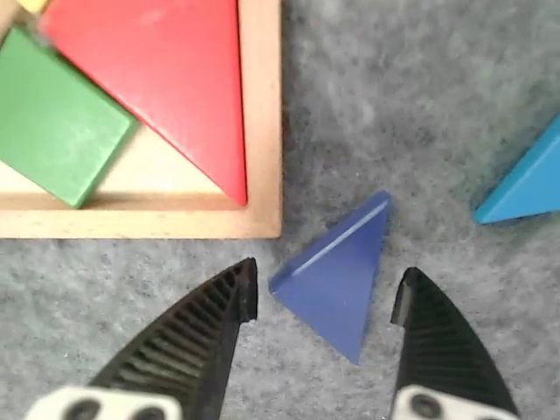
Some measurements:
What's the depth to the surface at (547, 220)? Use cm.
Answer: 12.7
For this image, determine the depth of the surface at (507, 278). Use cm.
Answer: 13.7
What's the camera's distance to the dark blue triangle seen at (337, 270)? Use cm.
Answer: 12.5
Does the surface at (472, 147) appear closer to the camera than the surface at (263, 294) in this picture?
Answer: yes
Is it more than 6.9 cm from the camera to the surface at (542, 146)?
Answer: yes
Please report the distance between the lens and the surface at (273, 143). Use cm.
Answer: 10.9
